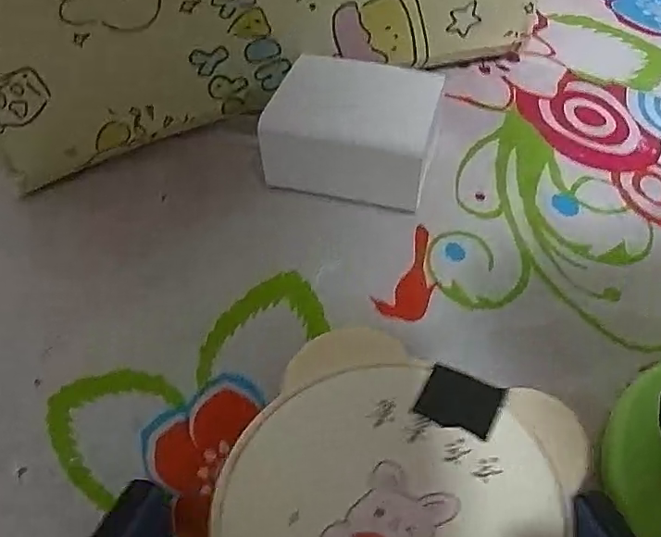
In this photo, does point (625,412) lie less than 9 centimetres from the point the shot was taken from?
No
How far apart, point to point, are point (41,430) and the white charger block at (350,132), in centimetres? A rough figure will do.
11
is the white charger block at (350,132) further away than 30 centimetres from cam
No
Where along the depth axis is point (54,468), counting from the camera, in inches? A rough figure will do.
5
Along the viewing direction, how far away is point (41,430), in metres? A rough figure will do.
0.13
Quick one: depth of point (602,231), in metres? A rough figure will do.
0.15
